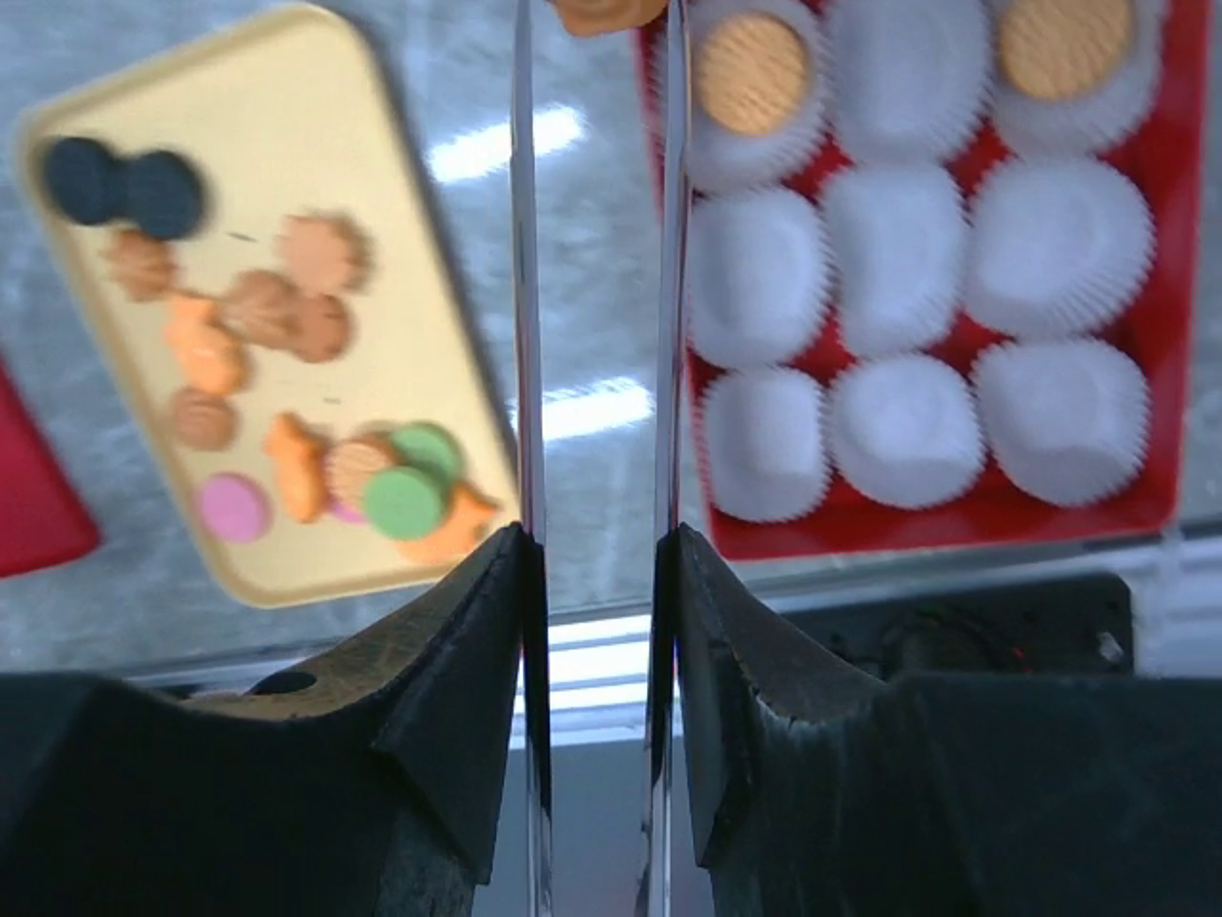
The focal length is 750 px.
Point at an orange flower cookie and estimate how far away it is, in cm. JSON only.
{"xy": [291, 444], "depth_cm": 43.0}
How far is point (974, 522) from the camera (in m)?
0.357
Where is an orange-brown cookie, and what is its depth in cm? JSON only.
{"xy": [142, 268], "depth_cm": 41.4}
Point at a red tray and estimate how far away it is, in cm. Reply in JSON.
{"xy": [1159, 157], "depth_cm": 29.5}
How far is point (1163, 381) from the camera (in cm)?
31.2
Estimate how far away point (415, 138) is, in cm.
37.5
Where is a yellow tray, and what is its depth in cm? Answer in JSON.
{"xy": [273, 104], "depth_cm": 37.8}
